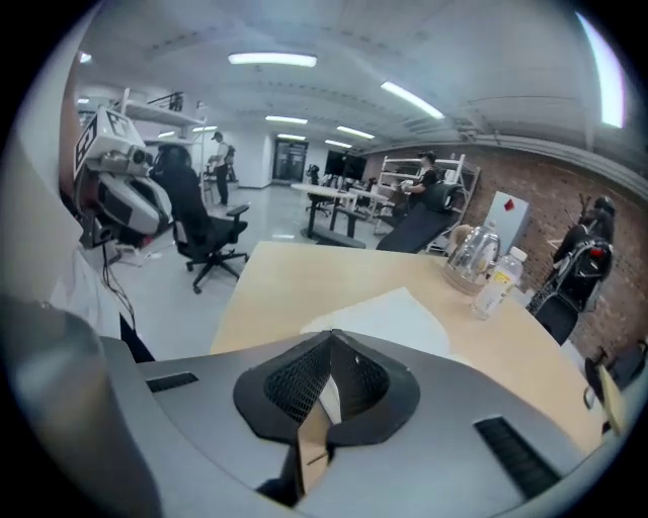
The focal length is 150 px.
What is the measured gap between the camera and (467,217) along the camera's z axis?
244.6 centimetres

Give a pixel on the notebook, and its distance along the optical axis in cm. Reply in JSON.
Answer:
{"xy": [390, 318], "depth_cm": 26.7}

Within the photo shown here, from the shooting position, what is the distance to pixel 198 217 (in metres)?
0.83

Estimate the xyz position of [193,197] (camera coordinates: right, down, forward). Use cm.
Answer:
(-87.9, -38.8, 75.1)

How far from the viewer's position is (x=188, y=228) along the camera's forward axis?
2.696 feet

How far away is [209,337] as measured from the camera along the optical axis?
786 mm

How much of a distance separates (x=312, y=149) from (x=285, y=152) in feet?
3.44

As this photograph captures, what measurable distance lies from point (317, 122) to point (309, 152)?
3.676 ft

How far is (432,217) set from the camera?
668mm

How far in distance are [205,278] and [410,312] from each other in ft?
5.36

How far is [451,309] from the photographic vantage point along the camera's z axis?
311 mm

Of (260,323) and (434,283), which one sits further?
(434,283)

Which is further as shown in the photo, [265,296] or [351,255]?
[351,255]

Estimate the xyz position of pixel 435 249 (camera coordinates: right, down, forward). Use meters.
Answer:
(2.188, -0.180, 2.812)

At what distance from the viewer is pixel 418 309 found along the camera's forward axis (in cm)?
29.9

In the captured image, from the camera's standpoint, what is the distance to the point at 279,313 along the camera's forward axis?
24.0 centimetres

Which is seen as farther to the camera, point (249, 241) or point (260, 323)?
point (249, 241)

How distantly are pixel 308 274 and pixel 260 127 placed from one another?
6220mm
